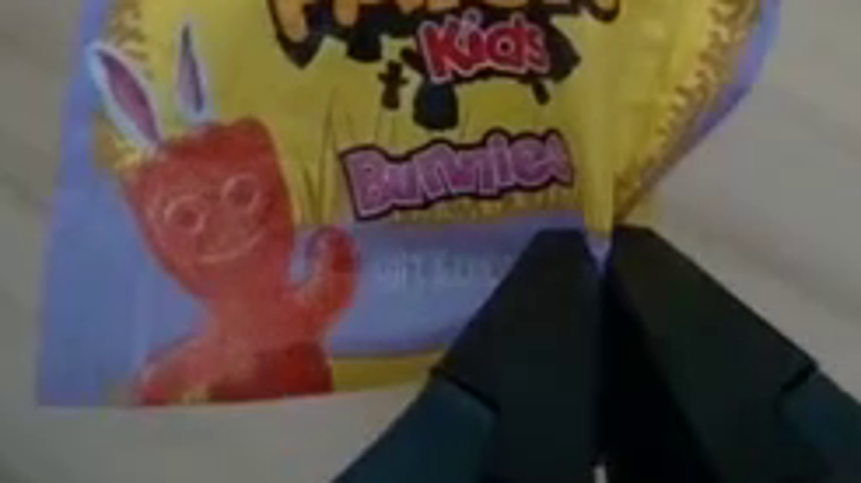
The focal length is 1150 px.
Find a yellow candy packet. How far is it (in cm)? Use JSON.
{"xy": [425, 33], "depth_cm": 10.5}
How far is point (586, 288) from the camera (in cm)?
8.9
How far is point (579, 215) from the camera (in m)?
0.103
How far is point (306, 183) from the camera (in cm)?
10.9
